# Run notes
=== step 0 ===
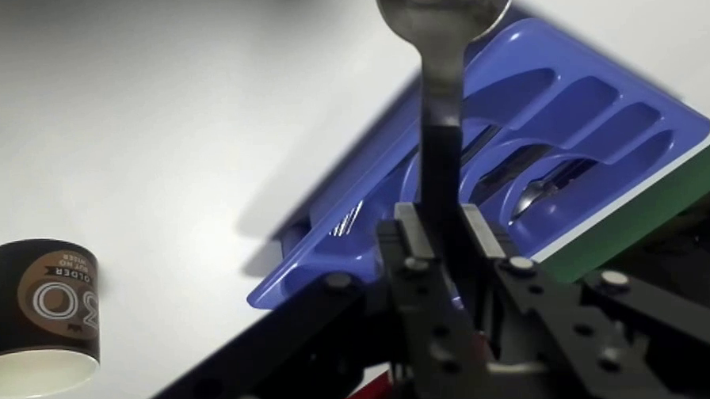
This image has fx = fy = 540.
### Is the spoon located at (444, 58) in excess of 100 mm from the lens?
yes

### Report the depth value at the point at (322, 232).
I'd estimate 418 mm.

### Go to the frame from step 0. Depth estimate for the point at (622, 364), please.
About 88 mm.

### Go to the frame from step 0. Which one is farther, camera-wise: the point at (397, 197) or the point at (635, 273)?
I think the point at (635, 273).

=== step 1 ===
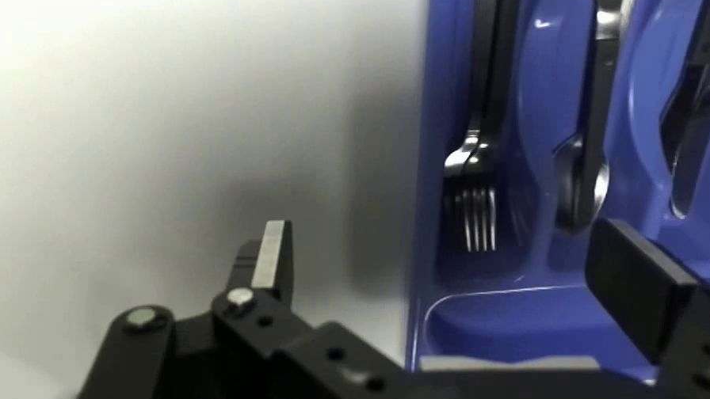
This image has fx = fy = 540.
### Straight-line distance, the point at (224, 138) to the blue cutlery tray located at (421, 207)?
Best guess: 117 mm.

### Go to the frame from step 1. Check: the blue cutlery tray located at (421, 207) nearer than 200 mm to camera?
no

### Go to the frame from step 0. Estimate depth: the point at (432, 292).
Maybe 112 mm.

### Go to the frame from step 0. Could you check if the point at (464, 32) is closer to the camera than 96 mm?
no

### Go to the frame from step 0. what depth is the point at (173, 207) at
Roughly 418 mm.

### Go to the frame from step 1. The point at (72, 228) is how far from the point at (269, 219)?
They're about 116 mm apart.

